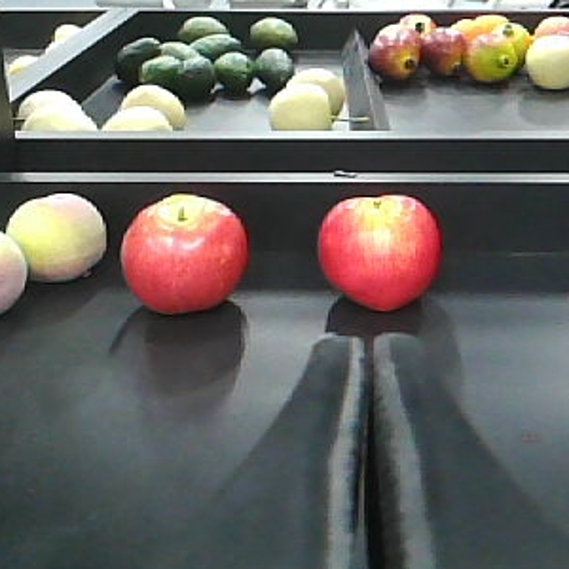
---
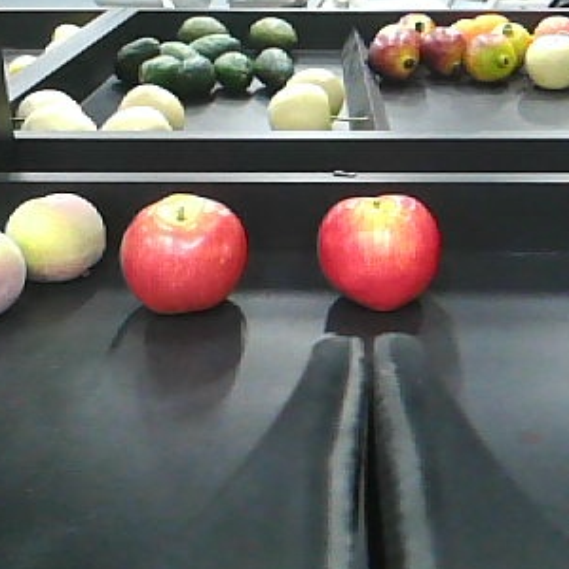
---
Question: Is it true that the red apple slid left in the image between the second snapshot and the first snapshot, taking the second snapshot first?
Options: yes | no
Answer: yes

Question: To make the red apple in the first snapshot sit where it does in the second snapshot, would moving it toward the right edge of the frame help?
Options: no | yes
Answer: yes

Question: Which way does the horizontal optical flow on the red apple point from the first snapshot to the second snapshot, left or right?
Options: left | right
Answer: right

